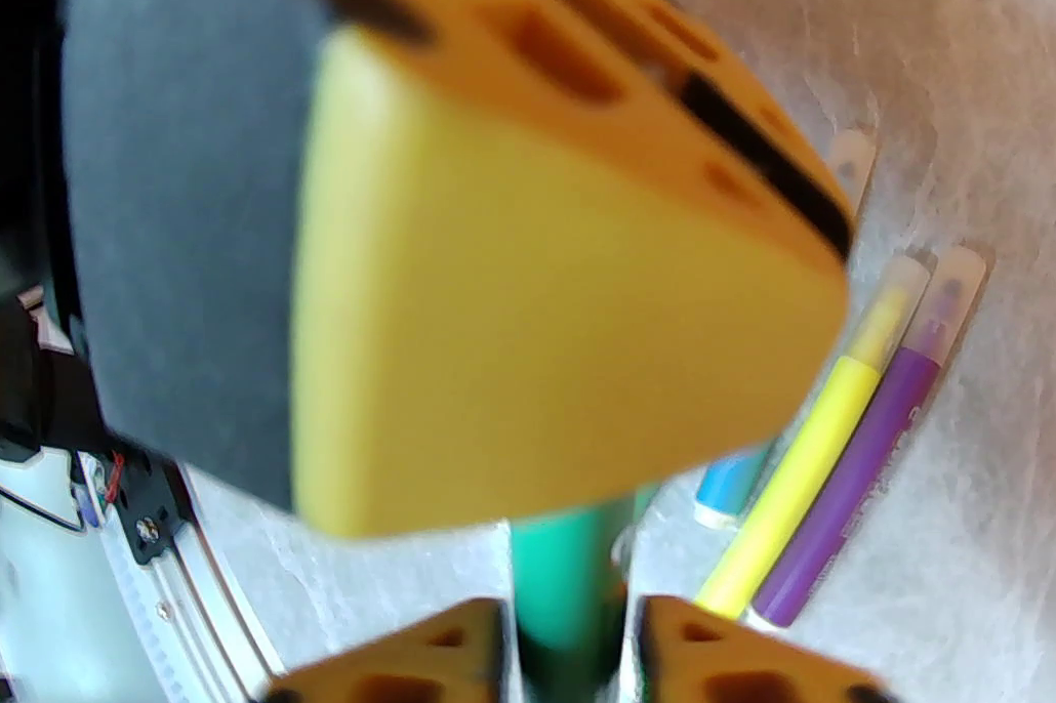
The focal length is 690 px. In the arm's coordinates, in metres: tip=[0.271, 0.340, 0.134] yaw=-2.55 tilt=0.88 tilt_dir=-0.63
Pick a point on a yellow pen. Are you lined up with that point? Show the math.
Yellow pen: pixel (818, 445)
Going straight down, the gripper lands at: (568, 604)
Offset right in the picture: about 0.033 m
Offset up in the picture: about 0.026 m
Picture right, in the arm's axes = (cos(yaw), sin(yaw)) = (cos(-2.55), sin(-2.55)) = (-0.830, -0.558)
Picture up, in the arm's axes = (-sin(yaw), cos(yaw)) = (0.558, -0.830)
Move = offset right * picture right + offset up * picture up = 0.033 * (-0.830, -0.558) + 0.026 * (0.558, -0.830) = (-0.013, -0.040) m
Goal = tip + move = (0.271, 0.340) + (-0.013, -0.040) = (0.258, 0.300) m
Length of the move = sqrt((-0.013)^2 + (-0.040)^2) = 0.042 m
Lined up (within 0.02 m)? 0.042 >= 0.02, so no
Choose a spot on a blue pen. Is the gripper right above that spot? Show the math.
Blue pen: pixel (727, 485)
Going straight down, the gripper lands at: (568, 604)
Offset right in the picture: about 0.004 m
Offset up in the picture: about 0.017 m
Picture right, in the arm's axes = (cos(yaw), sin(yaw)) = (cos(-2.55), sin(-2.55)) = (-0.830, -0.558)
Picture up, in the arm's axes = (-sin(yaw), cos(yaw)) = (0.558, -0.830)
Move = offset right * picture right + offset up * picture up = 0.004 * (-0.830, -0.558) + 0.017 * (0.558, -0.830) = (0.006, -0.016) m
Goal = tip + move = (0.271, 0.340) + (0.006, -0.016) = (0.277, 0.324) m
Length of the move = sqrt(0.006^2 + (-0.016)^2) = 0.017 m
Lined up (within 0.02 m)? 0.017 < 0.02, so yes
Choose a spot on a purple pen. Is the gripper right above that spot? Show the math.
Purple pen: pixel (855, 485)
Going straight down, the gripper lands at: (568, 604)
Offset right in the picture: about 0.044 m
Offset up in the picture: about 0.013 m
Picture right, in the arm's axes = (cos(yaw), sin(yaw)) = (cos(-2.55), sin(-2.55)) = (-0.830, -0.558)
Picture up, in the arm's axes = (-sin(yaw), cos(yaw)) = (0.558, -0.830)
Move = offset right * picture right + offset up * picture up = 0.044 * (-0.830, -0.558) + 0.013 * (0.558, -0.830) = (-0.029, -0.035) m
Goal = tip + move = (0.271, 0.340) + (-0.029, -0.035) = (0.242, 0.305) m
Length of the move = sqrt((-0.029)^2 + (-0.035)^2) = 0.045 m
Lined up (within 0.02 m)? 0.045 >= 0.02, so no
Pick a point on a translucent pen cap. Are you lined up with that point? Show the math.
Translucent pen cap: pixel (955, 284)
Going straight down, the gripper lands at: (568, 604)
Offset right in the picture: about 0.084 m
Offset up in the picture: about 0.071 m
Picture right, in the arm's axes = (cos(yaw), sin(yaw)) = (cos(-2.55), sin(-2.55)) = (-0.830, -0.558)
Picture up, in the arm's axes = (-sin(yaw), cos(yaw)) = (0.558, -0.830)
Move = offset right * picture right + offset up * picture up = 0.084 * (-0.830, -0.558) + 0.071 * (0.558, -0.830) = (-0.030, -0.106) m
Goal = tip + move = (0.271, 0.340) + (-0.030, -0.106) = (0.241, 0.234) m
Length of the move = sqrt((-0.030)^2 + (-0.106)^2) = 0.110 m
Lined up (within 0.02 m)? 0.110 >= 0.02, so no
